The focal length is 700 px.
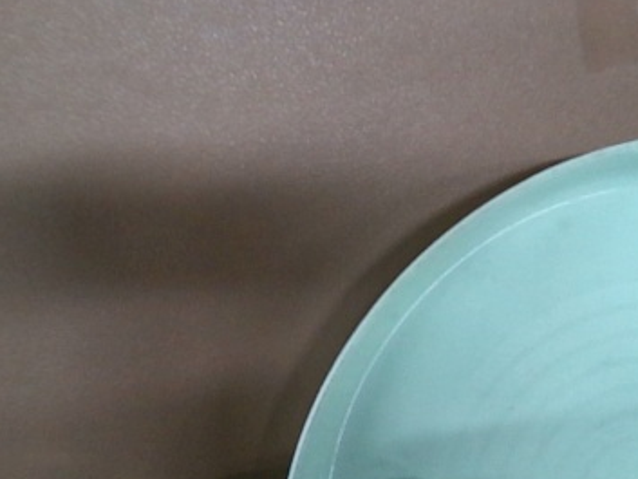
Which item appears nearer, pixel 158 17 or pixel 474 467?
pixel 158 17

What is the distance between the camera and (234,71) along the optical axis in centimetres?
14.9

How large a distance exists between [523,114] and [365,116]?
0.119 ft

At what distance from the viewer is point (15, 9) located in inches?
5.61

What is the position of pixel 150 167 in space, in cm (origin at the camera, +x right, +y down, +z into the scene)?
(-3.5, -1.5, 15.0)

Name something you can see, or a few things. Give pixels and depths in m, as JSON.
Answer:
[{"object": "small round pale mint-green plate", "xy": [617, 422], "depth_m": 0.170}]

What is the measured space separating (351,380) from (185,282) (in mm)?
42

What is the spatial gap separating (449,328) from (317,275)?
33 mm

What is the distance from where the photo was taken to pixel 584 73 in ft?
0.518

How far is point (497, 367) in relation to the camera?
163 millimetres

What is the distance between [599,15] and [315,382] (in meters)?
0.105

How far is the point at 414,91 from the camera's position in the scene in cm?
15.4

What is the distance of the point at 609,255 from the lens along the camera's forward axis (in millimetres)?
162

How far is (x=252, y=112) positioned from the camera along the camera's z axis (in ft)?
0.494

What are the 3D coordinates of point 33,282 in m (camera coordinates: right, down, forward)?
(-0.060, 0.009, 0.150)

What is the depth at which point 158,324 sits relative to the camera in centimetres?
15.4
